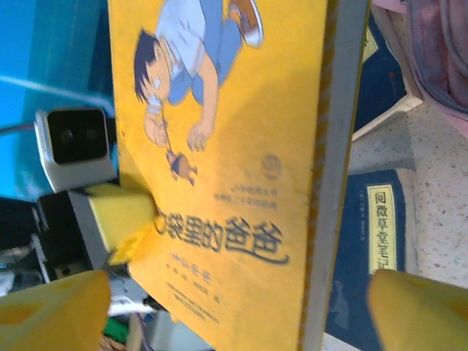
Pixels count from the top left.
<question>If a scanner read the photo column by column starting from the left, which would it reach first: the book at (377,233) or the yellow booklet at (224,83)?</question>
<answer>the yellow booklet</answer>
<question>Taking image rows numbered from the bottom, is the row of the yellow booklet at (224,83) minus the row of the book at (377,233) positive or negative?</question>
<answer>positive</answer>
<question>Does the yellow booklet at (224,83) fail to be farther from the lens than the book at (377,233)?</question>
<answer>yes</answer>
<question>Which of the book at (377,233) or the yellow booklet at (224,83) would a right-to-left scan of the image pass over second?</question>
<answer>the yellow booklet</answer>
